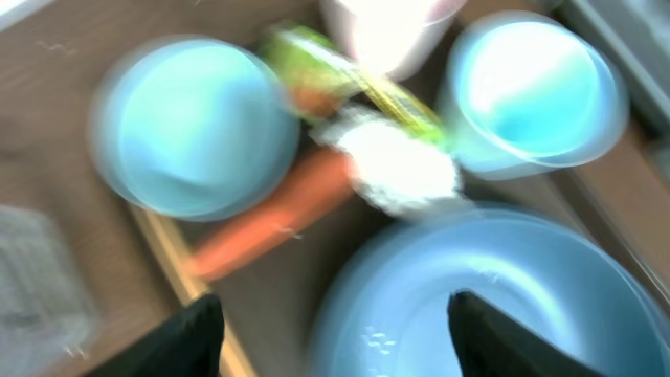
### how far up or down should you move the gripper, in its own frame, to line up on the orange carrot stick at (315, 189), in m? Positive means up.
-0.032

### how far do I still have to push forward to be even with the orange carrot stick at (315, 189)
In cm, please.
14.2

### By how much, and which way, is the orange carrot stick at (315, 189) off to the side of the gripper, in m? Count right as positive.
-0.015

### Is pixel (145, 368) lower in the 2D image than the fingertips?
yes

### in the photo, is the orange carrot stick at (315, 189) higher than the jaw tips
yes

